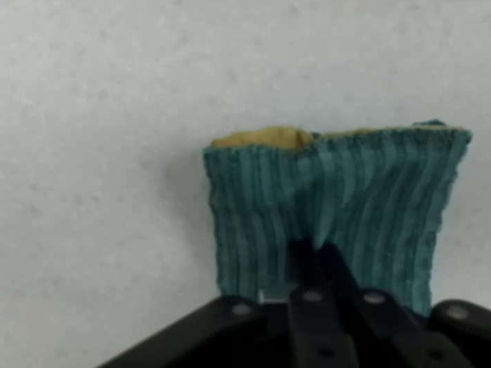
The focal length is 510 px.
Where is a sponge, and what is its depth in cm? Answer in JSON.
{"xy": [380, 191], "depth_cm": 15.5}
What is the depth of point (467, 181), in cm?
17.9
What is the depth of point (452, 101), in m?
0.172
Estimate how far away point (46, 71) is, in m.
0.174
